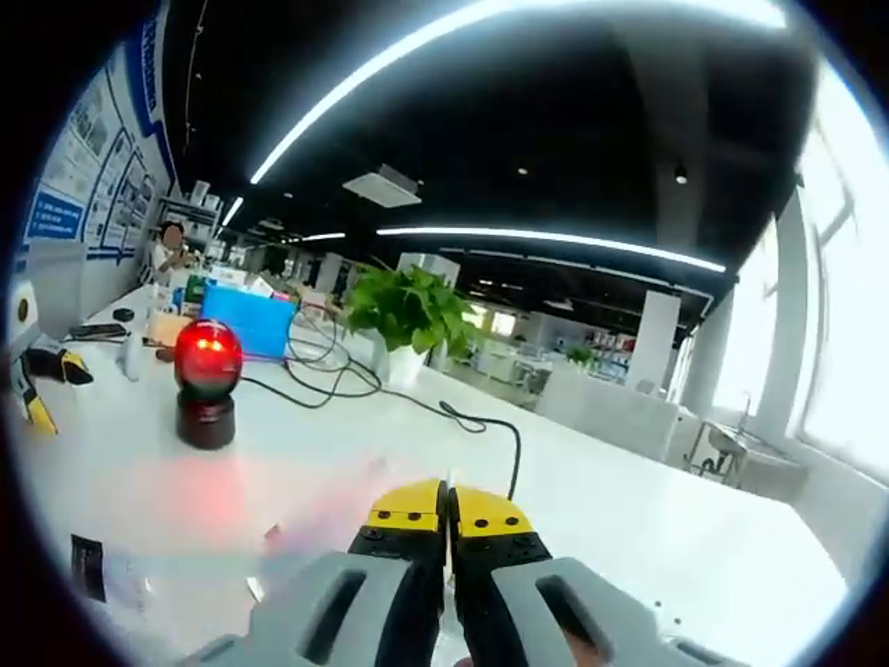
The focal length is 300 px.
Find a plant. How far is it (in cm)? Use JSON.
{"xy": [414, 311], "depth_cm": 68.0}
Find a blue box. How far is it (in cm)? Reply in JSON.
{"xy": [257, 318], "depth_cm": 52.1}
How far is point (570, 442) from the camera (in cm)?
64.6
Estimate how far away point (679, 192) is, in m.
1.928
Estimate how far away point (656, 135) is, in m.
1.459
